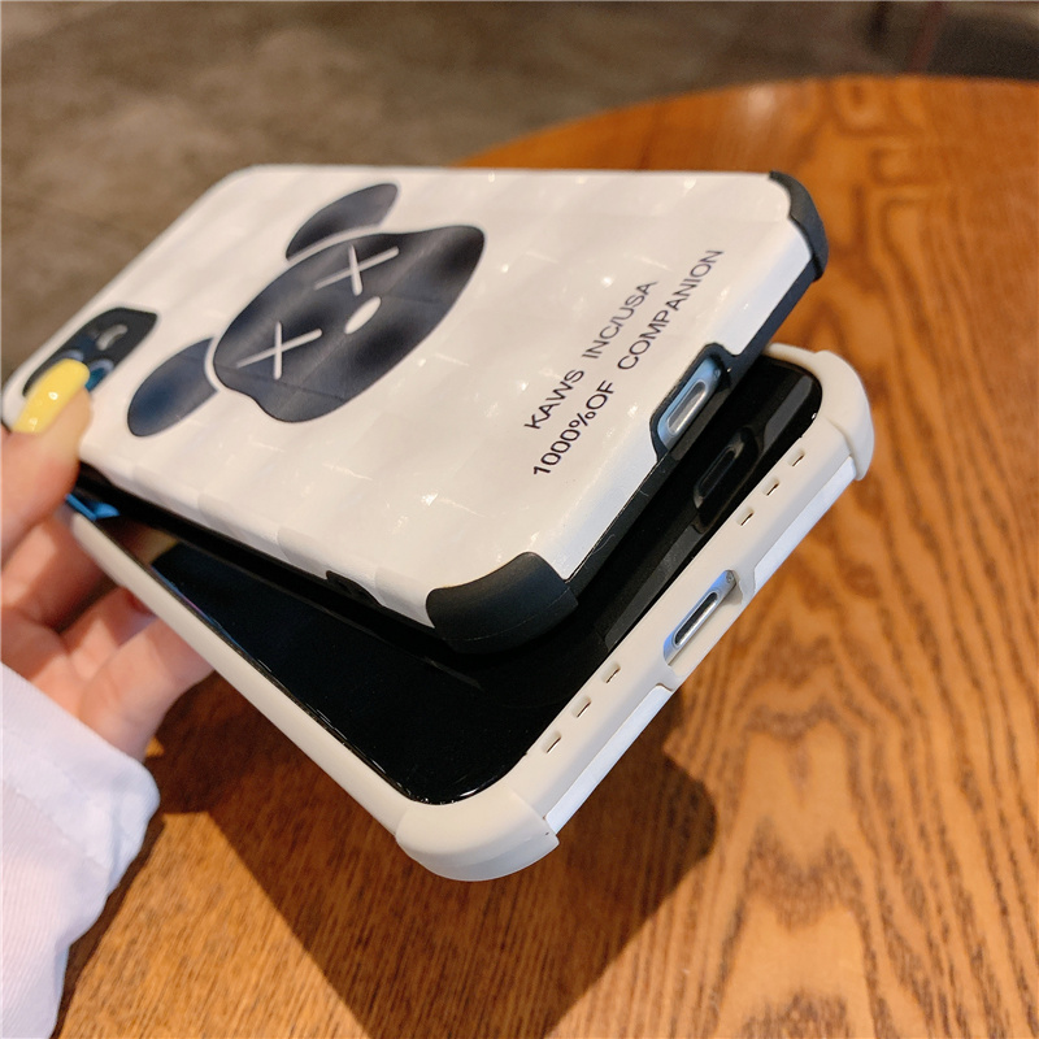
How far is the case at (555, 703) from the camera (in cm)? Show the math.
Edges: (100, 568), (864, 391)
Physical span ≈ 13.2 cm
Apparent span = √((864 − 100)² + (568 − 391)²) = 784 px
Focal length ≈ 1040 px
Distance = focal length × physical span / apparent span = 1040 × 13.2 / 784 = 17.5 cm
